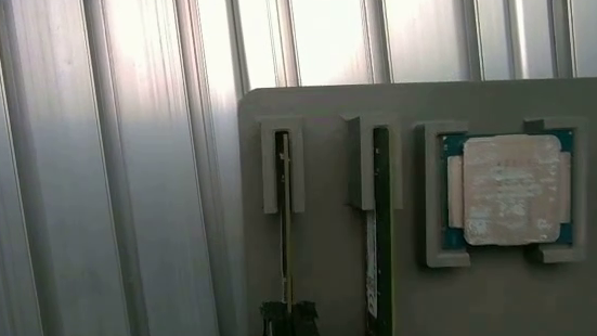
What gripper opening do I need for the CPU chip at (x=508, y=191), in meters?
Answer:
0.038 meters
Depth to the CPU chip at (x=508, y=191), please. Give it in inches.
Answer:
6.5 inches
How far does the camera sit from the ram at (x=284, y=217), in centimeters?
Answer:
16.1 centimeters
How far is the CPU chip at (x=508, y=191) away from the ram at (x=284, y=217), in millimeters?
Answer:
88 millimeters
